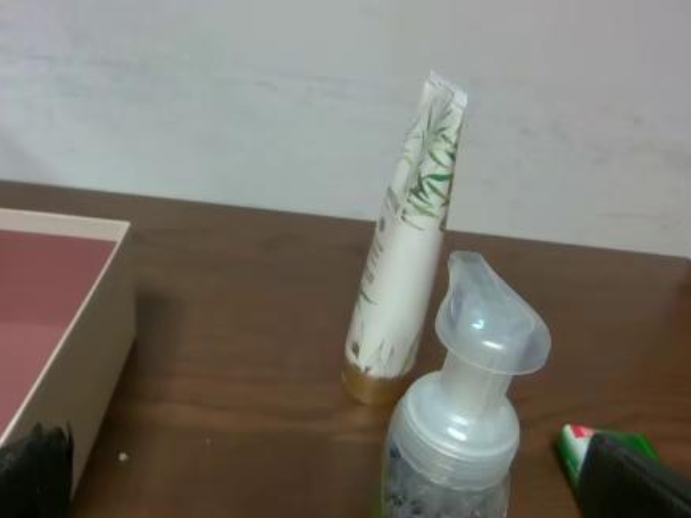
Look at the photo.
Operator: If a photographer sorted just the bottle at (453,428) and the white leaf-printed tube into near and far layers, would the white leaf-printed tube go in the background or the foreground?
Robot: the background
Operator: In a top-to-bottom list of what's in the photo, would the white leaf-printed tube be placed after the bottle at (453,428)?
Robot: no
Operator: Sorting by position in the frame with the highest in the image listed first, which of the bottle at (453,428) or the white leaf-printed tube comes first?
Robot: the white leaf-printed tube
